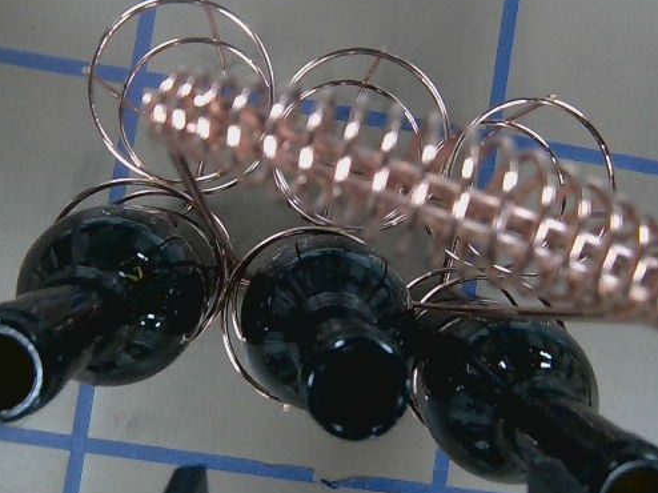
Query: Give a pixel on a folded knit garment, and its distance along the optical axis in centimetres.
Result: not in this picture
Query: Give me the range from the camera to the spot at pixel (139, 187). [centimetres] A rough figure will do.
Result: 40 cm
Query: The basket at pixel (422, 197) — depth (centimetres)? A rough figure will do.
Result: 9 cm
